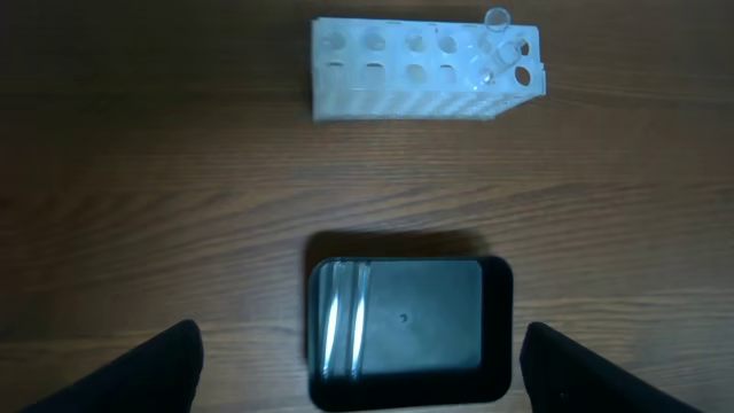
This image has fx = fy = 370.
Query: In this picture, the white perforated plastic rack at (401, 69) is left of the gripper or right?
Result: right
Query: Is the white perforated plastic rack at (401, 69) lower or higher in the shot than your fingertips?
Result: higher
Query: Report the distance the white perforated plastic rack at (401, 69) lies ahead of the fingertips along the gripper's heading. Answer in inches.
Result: 8.7in
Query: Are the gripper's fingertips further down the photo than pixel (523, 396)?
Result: no
